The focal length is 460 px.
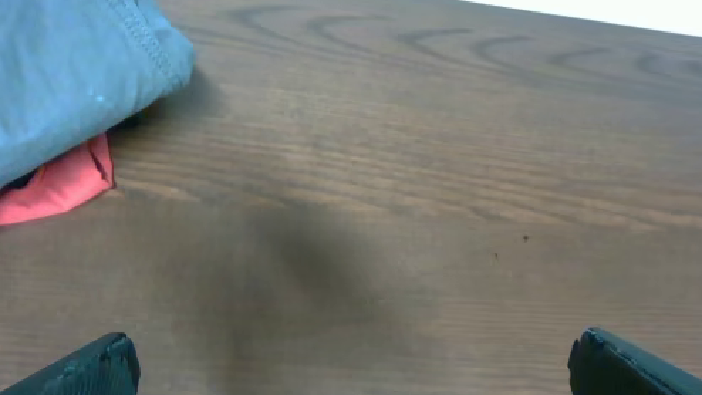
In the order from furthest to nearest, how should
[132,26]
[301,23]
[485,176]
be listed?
1. [301,23]
2. [485,176]
3. [132,26]

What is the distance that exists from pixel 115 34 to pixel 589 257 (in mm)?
425

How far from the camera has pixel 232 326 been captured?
1.096 feet

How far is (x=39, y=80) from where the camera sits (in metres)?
0.280

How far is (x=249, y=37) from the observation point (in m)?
0.505

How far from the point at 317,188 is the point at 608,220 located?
0.288 m

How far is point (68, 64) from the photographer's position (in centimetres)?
28.8

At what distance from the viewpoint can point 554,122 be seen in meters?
0.515

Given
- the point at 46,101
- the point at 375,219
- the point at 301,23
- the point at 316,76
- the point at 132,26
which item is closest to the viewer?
the point at 46,101

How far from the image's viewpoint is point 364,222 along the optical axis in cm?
40.1

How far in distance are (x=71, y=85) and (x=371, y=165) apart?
0.813 ft

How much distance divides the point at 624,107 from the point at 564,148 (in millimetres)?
131

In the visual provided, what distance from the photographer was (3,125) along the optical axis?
26.8 cm

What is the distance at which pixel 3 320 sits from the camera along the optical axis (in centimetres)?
30.9

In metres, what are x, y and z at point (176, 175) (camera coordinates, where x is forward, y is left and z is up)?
(0.394, 0.148, 0.019)

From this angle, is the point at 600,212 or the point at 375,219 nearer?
the point at 375,219

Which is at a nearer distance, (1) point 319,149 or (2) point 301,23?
(1) point 319,149

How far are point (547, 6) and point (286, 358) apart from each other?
57.8cm

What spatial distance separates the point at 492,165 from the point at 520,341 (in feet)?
0.580

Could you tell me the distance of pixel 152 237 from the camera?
0.360 metres

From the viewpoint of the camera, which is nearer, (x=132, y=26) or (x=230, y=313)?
(x=132, y=26)

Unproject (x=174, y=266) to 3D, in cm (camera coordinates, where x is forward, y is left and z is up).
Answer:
(35.0, 13.4, -5.2)

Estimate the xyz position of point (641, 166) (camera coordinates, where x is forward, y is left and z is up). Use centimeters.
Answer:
(50.1, -32.0, 3.4)
